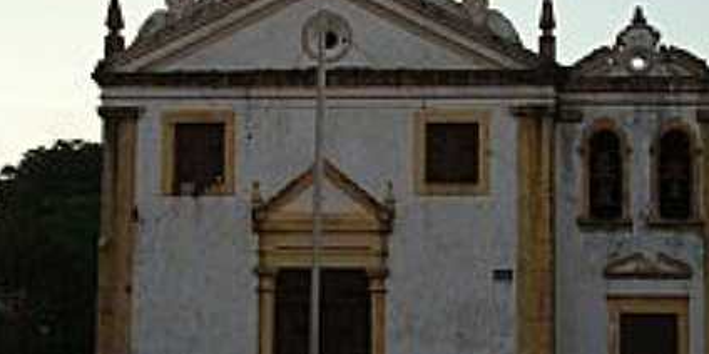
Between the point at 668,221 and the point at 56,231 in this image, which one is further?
the point at 56,231

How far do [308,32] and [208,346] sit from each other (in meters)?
6.14

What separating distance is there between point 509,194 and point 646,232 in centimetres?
259

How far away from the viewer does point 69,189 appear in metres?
59.1

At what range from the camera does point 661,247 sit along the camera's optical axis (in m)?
29.0

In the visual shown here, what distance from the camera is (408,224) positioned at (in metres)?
29.3

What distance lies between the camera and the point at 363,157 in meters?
29.6

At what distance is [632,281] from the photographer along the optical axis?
29011mm

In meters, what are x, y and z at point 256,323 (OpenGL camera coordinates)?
(-1.79, -2.68, -29.15)

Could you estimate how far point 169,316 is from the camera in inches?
1159

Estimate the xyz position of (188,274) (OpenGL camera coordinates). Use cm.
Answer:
(-308, -181, -2951)

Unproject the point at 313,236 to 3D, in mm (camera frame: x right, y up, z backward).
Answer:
(-712, -1032, -27713)

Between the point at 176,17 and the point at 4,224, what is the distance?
15.0m

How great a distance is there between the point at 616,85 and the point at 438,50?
131 inches

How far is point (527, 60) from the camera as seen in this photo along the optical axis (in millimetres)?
29309

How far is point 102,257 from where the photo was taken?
29.7 m

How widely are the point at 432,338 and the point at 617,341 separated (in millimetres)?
3359

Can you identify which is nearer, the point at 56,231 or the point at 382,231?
the point at 382,231

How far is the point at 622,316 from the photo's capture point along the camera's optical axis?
29.0m

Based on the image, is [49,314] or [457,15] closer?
[457,15]

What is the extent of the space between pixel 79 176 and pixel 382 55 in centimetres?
3260
